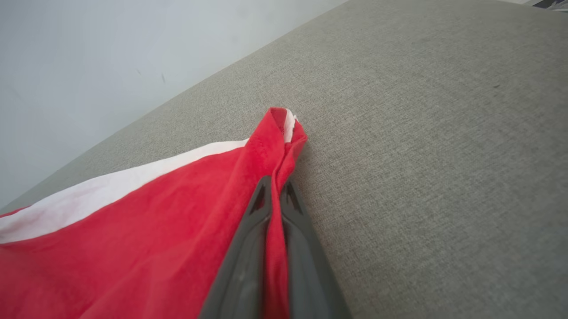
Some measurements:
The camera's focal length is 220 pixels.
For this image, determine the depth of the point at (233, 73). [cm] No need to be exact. 29
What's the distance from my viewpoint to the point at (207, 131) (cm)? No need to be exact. 21
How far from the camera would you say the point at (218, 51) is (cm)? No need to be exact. 46
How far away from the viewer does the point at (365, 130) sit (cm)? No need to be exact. 15
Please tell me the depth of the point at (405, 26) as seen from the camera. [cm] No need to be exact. 21
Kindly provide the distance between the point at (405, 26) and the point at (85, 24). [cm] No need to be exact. 52
